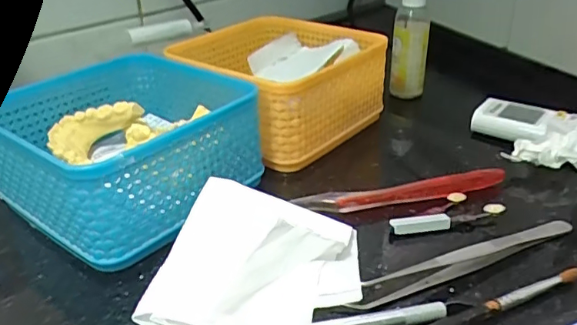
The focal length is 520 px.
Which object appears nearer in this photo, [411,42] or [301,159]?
[301,159]

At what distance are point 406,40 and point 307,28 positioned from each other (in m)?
0.091

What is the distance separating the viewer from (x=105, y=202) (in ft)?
0.817

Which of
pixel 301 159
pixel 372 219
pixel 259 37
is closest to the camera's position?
pixel 372 219

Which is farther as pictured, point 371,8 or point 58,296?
point 371,8

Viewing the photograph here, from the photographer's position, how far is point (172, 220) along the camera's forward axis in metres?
0.284

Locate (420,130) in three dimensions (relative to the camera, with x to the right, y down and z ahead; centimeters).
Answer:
(11.3, -2.7, 44.5)

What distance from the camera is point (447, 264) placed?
0.254 meters

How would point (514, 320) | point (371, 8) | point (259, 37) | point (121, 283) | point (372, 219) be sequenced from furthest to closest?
1. point (371, 8)
2. point (259, 37)
3. point (372, 219)
4. point (121, 283)
5. point (514, 320)

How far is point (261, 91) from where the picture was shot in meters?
0.325

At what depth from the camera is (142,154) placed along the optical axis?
25.6 centimetres

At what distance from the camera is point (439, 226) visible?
0.952ft

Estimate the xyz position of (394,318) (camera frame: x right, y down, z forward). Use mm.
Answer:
(47, 69, 229)

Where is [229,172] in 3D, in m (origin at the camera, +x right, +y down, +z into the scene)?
(-0.035, 0.006, 0.308)

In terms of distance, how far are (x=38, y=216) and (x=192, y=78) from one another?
0.130 m

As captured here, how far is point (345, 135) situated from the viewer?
1.226 feet

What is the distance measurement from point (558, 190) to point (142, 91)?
0.300 meters

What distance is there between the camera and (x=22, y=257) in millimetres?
280

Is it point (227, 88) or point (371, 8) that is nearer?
point (227, 88)

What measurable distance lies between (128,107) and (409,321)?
22.4cm

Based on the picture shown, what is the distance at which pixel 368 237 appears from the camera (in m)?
0.288

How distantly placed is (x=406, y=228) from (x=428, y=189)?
0.129ft

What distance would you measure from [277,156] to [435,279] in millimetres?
136
